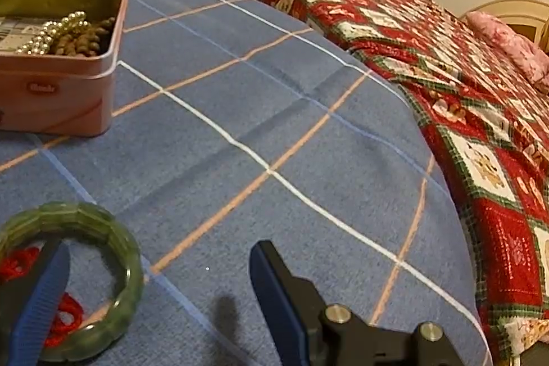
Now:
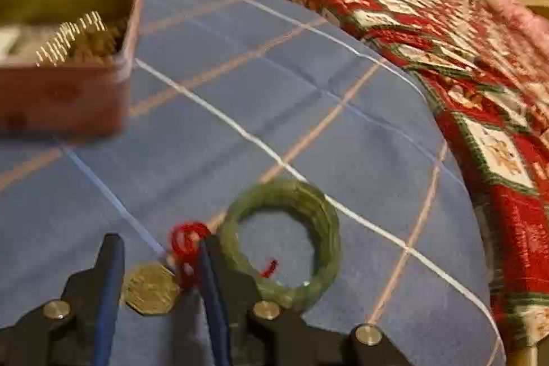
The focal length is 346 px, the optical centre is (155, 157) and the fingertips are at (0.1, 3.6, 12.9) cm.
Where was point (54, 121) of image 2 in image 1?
[31, 118]
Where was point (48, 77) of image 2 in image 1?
[27, 70]
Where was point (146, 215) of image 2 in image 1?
[127, 220]
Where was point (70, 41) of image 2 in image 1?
[52, 37]
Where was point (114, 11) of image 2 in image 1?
[98, 9]
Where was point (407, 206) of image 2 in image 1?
[397, 217]
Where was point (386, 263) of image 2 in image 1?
[378, 276]
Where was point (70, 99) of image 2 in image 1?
[49, 95]
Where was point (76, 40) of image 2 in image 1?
[58, 36]
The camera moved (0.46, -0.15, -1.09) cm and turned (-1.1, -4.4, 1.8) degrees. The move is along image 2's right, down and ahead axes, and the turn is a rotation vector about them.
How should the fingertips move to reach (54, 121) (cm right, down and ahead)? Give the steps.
Same point in image 1: (31, 118)
Lens distortion: small
With the camera's turn undone = (31, 118) rotated by (1.1, 4.4, -1.8) degrees = (59, 116)
Shift in x = 59 − 54 = 5 px, too small to triangulate
Depth by eye ≈ 19.5 cm
Right of the camera ≈ -5.9 cm
Down from the camera ≈ -2.1 cm
Offset = (right, down, depth) − fingertips = (-5.9, -2.1, 19.5) − (0.1, 3.6, 12.9) = (-6.0, -5.7, 6.6) cm
Between the fingers? no
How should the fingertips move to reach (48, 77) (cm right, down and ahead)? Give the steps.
Same point in image 1: (27, 70)
Lens distortion: too large to triangulate
Depth by eye ≈ 17.4 cm
Right of the camera ≈ -5.7 cm
Down from the camera ≈ -4.3 cm
Offset = (right, down, depth) − fingertips = (-5.7, -4.3, 17.4) − (0.1, 3.6, 12.9) = (-5.8, -7.9, 4.5) cm
Between the fingers? no
